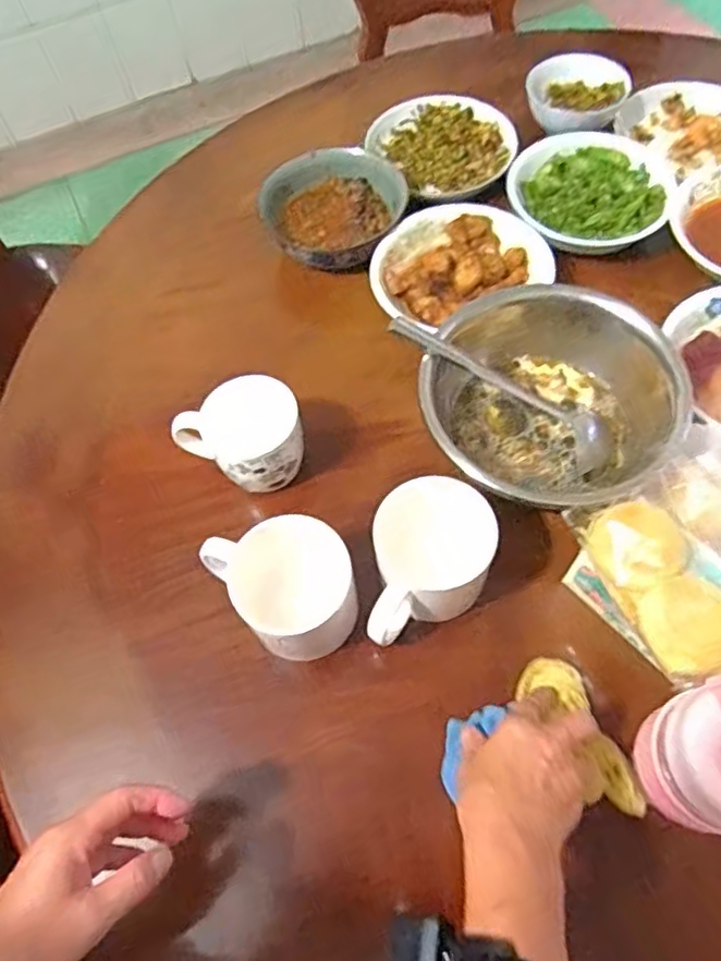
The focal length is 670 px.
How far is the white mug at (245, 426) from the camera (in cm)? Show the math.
Opposite edges: (170, 433), (304, 433)
Physical span: about 11.8 cm
Span in the image = 304 - 170 = 134 px
Distance = focal length * physical span / span in the image = 670 * 11.8 / 134 = 59.0 cm
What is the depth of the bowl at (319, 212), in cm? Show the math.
Opposite edges: (257, 207), (407, 207)
Physical span: about 17.0 cm
Span in the image = 407 - 257 = 150 px
Distance = focal length * physical span / span in the image = 670 * 17.0 / 150 = 75.9 cm
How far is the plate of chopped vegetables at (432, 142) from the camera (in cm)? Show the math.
Opposite edges: (363, 148), (519, 148)
Physical span: about 18.5 cm
Span in the image = 519 - 363 = 156 px
Distance = focal length * physical span / span in the image = 670 * 18.5 / 156 = 79.5 cm
